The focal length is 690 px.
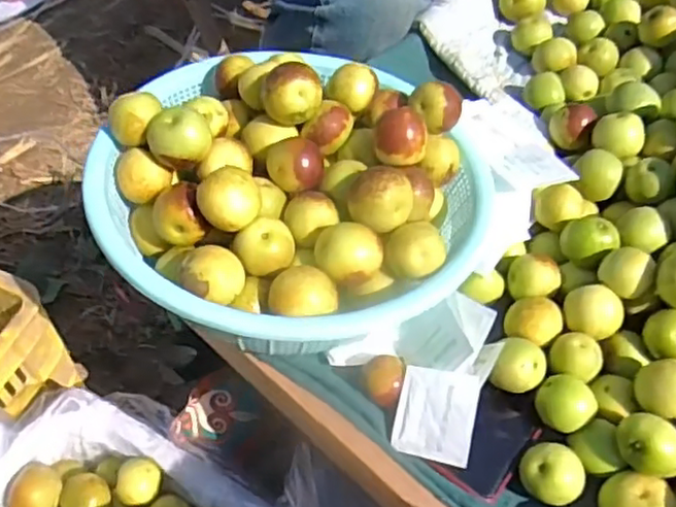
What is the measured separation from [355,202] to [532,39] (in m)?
0.349

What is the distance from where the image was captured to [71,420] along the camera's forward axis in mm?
597

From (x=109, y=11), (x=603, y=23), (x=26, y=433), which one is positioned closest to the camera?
(x=26, y=433)

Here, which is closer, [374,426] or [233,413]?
[374,426]

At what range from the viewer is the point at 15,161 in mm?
1060

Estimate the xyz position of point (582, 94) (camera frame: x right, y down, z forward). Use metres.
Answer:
(0.218, -0.143, 0.641)

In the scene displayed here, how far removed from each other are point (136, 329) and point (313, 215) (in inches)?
21.80

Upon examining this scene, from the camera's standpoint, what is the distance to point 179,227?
0.434m

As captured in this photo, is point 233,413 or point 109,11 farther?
point 109,11

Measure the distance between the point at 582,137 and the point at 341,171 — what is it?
0.226 meters

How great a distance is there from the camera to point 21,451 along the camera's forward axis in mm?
585

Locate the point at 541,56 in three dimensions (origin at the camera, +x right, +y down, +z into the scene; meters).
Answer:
(0.190, -0.185, 0.669)

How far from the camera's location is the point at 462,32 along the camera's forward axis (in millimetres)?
686

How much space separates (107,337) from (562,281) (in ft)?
2.071

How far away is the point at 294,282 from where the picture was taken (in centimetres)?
40.6

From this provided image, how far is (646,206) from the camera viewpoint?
51.4 centimetres

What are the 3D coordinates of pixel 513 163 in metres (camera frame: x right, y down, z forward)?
(0.134, -0.069, 0.543)

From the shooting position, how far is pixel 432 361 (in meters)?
0.461

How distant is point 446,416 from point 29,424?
1.239 feet

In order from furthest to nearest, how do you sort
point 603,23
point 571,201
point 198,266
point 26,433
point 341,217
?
1. point 603,23
2. point 26,433
3. point 571,201
4. point 341,217
5. point 198,266

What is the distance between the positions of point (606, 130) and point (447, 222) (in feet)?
0.530

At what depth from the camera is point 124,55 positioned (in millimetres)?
1247
